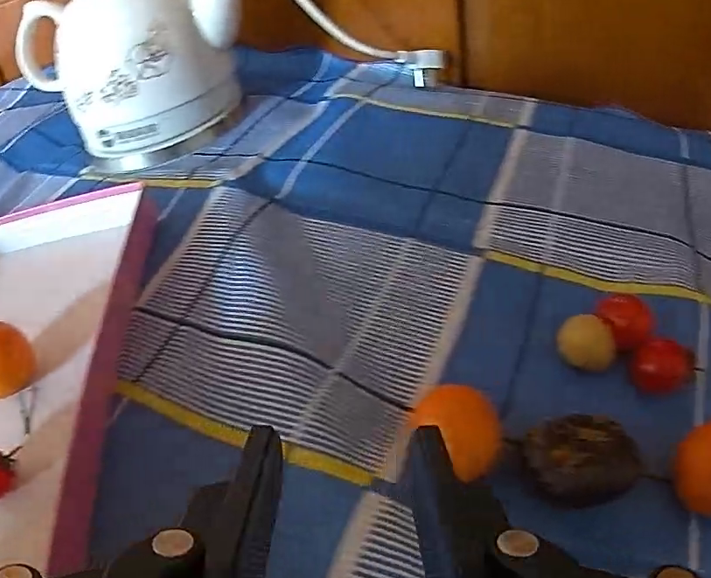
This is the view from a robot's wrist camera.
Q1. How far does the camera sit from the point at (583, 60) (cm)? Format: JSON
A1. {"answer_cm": 41.2}

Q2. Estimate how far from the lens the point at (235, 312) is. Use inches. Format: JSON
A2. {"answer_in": 10.7}

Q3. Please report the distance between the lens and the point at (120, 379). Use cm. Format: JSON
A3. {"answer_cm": 24.9}

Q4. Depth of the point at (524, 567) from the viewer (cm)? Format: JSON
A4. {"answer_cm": 7.0}

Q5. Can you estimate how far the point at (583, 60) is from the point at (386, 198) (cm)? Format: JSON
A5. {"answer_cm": 24.3}

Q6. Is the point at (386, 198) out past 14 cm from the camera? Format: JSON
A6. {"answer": true}

